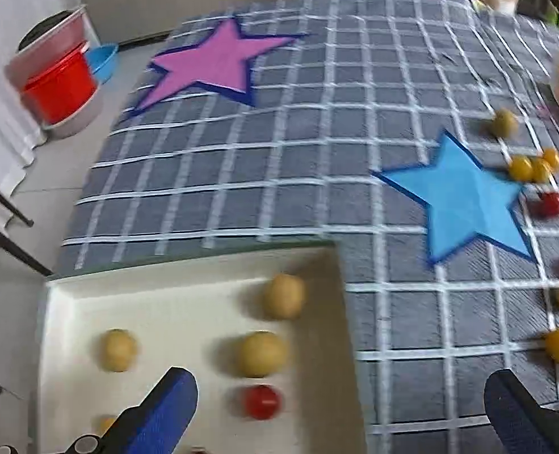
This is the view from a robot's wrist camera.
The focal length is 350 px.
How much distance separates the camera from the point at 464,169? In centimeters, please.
24.7
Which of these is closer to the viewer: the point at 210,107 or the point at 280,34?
point at 210,107
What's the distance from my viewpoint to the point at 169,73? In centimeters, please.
39.1
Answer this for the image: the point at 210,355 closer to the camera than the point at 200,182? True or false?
True.
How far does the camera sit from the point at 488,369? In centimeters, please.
16.6
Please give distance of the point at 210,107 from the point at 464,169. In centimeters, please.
24.2
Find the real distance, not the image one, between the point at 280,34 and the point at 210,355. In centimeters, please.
38.6
